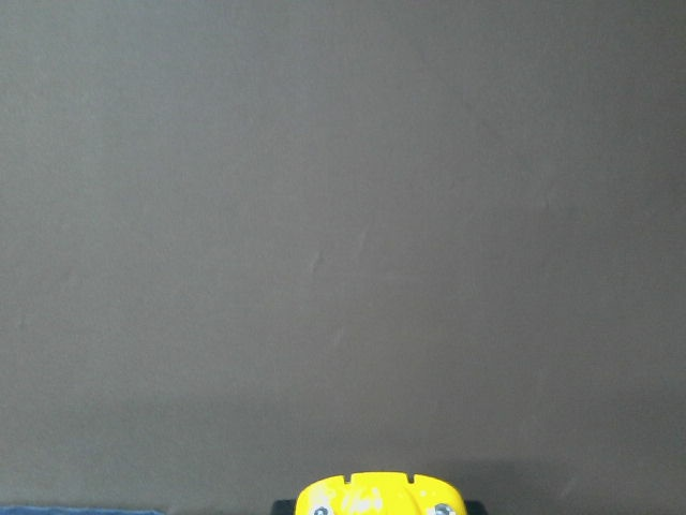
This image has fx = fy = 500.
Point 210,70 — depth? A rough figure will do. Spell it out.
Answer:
one hundred ninety-seven millimetres
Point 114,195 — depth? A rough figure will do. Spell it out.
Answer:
two hundred one millimetres
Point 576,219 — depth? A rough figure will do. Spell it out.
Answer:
one hundred ninety-two millimetres
